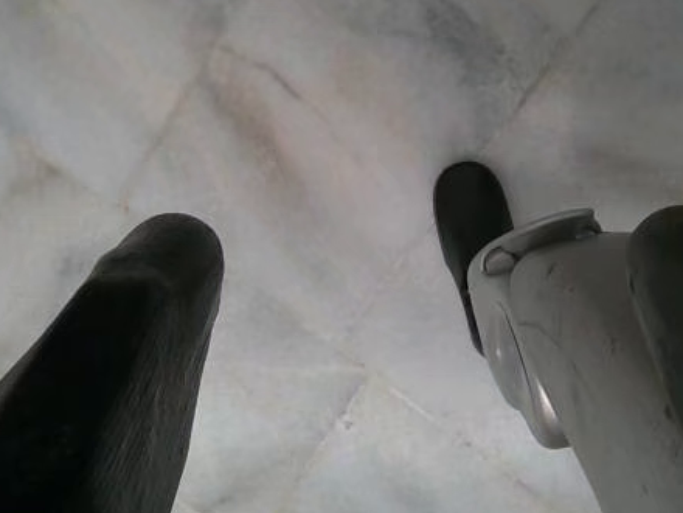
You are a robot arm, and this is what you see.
Quick one: pixel (379, 5) or pixel (272, 358), which is farther out from the camera?

Pixel (272, 358).

Tell me if the pale marble floor at pixel (269, 103) is beyond 100 cm from the camera.

No.

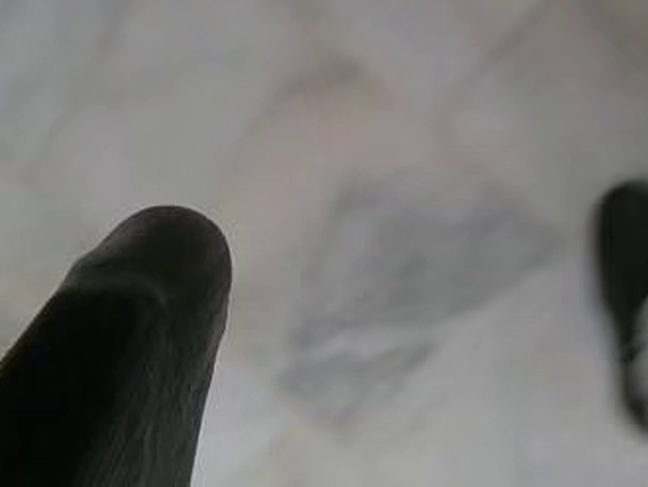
Tell me if pixel (493, 134) is beyond 100 cm from the camera.

No.

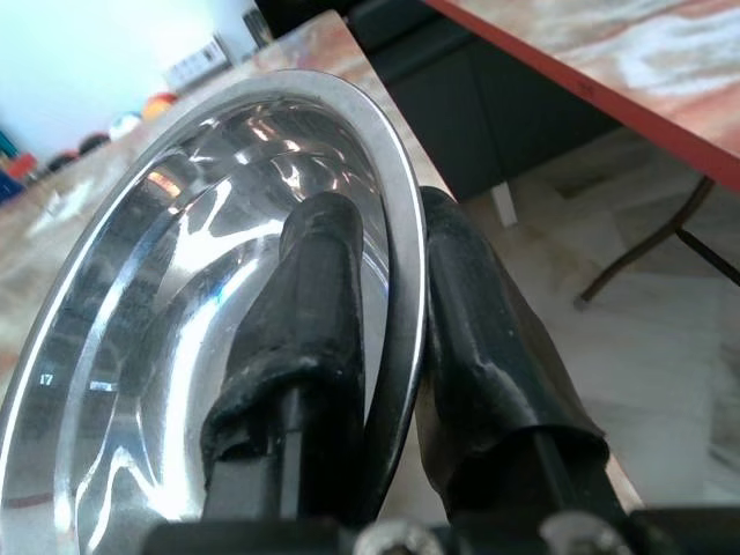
Tell me if pixel (96, 376) is beyond 40 cm from the camera.

No.

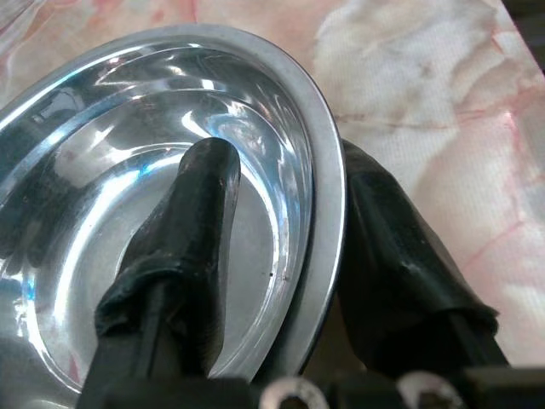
Tell me if the bowl at pixel (101, 162) is beyond 7 cm from the camera.

Yes.

